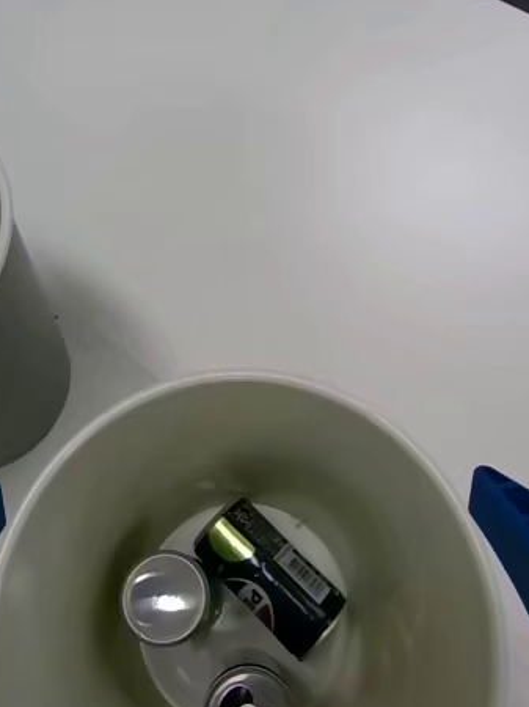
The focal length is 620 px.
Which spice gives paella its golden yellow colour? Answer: Saffron
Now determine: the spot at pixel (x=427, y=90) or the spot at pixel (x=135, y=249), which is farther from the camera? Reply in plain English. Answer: The spot at pixel (x=427, y=90) is the more distant one.
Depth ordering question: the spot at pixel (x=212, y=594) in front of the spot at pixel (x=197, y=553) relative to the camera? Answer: yes
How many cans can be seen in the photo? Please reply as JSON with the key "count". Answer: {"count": 3}
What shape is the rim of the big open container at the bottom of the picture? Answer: The rim is round, like a circle.
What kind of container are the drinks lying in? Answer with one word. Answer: Bin
